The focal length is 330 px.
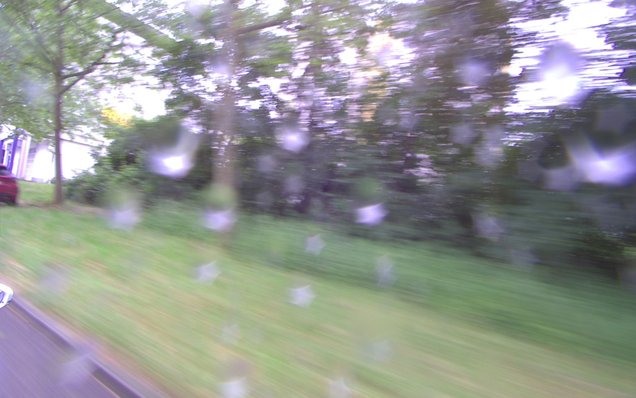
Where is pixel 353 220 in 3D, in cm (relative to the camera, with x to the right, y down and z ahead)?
(127, 42, 1201)

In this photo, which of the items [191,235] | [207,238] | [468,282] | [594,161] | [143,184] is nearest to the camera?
[468,282]

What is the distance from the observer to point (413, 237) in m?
9.71

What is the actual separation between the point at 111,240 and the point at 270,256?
339cm

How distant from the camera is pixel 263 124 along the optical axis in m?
12.4

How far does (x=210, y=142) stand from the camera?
50.1 feet

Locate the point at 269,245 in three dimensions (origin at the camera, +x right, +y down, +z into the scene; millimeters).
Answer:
(-1077, 784, 7034)

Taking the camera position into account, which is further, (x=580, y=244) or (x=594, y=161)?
(x=594, y=161)

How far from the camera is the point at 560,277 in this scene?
761 centimetres

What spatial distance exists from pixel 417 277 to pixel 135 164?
20009mm

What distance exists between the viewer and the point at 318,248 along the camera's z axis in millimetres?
6565

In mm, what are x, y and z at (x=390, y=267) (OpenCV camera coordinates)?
(1167, 938, 5354)

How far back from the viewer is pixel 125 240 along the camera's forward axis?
6905mm

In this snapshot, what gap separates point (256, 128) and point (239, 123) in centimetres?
61

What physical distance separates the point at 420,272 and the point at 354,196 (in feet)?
19.1

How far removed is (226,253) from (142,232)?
10.8 ft

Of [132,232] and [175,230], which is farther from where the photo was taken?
[175,230]

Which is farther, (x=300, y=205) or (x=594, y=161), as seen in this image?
(x=300, y=205)

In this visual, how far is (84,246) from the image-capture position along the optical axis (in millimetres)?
6170

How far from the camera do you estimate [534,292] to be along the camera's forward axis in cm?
470

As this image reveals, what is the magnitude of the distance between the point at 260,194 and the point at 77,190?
1188 centimetres

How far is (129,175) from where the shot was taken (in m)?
17.0

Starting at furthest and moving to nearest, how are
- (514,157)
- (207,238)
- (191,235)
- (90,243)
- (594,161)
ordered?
(514,157) > (594,161) > (191,235) > (207,238) > (90,243)
